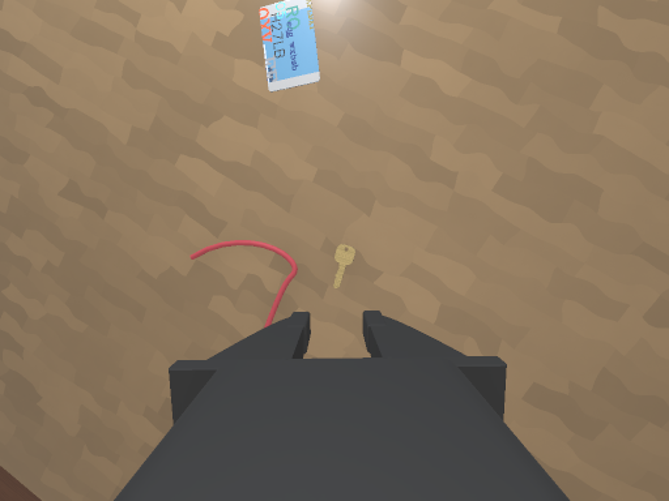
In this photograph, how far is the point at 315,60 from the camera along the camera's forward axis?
266 mm

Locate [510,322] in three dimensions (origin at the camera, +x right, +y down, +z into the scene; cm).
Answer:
(16.1, 6.6, 24.6)

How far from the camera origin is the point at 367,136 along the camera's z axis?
0.857 ft

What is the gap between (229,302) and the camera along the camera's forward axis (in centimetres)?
28.9

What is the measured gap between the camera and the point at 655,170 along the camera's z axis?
0.739ft

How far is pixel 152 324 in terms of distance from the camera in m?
0.30

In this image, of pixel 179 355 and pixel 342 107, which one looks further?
pixel 179 355

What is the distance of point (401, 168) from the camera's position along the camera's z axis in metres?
0.26

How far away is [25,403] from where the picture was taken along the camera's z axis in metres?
0.34

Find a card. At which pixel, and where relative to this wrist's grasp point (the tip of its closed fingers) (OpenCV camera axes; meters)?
[289, 45], offset (-0.046, -0.248, 0.118)

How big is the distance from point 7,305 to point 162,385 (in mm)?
232

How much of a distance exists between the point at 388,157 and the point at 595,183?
0.18 m

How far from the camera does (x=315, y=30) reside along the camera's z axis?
0.27 meters

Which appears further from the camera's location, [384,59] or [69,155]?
[69,155]

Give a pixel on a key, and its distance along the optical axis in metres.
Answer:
(342,261), 0.265 metres

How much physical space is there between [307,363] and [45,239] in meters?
0.42

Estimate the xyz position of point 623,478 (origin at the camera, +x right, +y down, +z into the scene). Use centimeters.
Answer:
(25.3, 19.9, 23.5)

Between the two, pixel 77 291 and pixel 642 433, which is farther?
pixel 77 291
